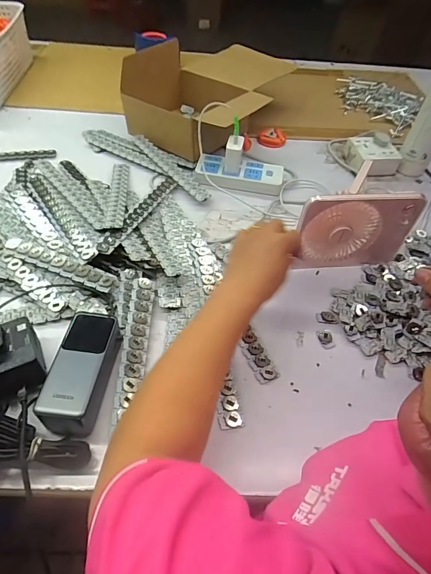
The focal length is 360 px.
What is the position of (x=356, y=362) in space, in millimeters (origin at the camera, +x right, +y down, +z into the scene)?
(186, 100, 471)

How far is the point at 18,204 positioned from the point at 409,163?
725 mm

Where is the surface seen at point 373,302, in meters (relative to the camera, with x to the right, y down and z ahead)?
(0.226, 0.022, 0.512)

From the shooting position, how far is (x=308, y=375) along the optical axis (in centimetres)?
45.7

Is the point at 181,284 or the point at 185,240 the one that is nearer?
the point at 181,284

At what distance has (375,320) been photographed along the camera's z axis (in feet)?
1.620

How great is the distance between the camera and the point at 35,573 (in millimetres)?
930

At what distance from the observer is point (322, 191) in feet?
2.306

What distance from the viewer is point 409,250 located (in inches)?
23.49

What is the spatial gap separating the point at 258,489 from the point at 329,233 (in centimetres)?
35.0

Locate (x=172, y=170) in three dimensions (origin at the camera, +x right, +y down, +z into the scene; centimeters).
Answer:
(-8.3, -22.5, 69.4)

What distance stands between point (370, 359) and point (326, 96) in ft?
2.453

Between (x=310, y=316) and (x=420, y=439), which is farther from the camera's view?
(x=310, y=316)

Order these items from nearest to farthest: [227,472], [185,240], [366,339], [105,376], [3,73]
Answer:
[227,472] < [105,376] < [366,339] < [185,240] < [3,73]

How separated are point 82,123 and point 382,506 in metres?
0.898

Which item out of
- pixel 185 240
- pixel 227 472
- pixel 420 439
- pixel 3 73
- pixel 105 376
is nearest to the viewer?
pixel 420 439

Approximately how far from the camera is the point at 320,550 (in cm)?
16.3

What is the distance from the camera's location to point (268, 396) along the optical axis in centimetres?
43.6

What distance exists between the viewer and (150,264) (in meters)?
0.512

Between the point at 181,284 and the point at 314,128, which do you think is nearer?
the point at 181,284

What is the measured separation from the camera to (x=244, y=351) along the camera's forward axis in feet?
1.522

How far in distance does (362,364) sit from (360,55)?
2.358 metres

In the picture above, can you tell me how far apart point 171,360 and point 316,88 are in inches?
35.49
